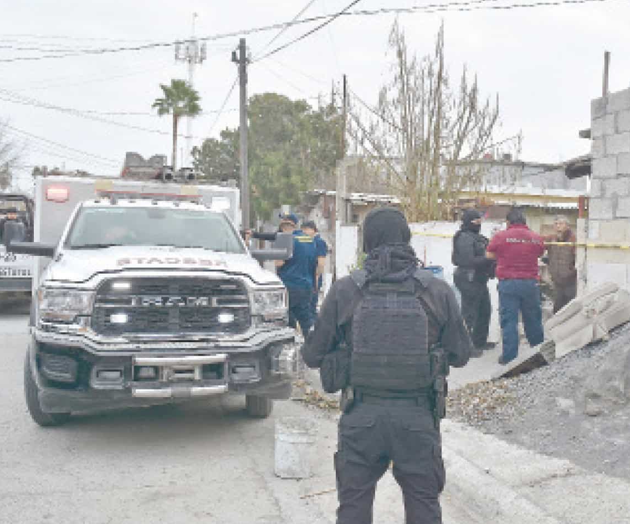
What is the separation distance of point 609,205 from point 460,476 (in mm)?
3973

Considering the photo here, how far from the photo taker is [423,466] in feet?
10.1

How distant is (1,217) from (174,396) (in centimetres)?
1072

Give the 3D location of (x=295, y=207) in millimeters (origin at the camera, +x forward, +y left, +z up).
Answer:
(38108, 1037, 2817)

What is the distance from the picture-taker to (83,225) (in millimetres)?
6625

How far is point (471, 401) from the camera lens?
21.1ft

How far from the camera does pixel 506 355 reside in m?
8.07

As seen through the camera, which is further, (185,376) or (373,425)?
(185,376)

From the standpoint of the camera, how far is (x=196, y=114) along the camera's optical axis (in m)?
38.9

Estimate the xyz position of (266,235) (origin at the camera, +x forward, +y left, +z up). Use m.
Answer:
(7.87, 0.52, 0.28)

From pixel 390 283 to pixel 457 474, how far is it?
2.11 meters

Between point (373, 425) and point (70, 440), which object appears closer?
point (373, 425)

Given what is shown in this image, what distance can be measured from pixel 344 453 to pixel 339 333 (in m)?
0.54

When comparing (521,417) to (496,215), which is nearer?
(521,417)

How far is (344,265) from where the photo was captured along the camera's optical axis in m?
17.3

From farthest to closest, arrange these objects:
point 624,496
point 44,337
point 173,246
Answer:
point 173,246, point 44,337, point 624,496

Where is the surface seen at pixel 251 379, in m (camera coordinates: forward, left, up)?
(5.51, 0.47, -0.88)

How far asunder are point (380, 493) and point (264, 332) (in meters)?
1.56

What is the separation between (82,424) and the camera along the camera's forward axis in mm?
6202

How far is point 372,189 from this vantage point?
22.0m

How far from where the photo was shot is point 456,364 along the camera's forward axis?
339 centimetres

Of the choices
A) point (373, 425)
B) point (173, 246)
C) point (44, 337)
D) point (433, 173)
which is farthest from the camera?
point (433, 173)

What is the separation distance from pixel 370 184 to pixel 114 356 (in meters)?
14.7
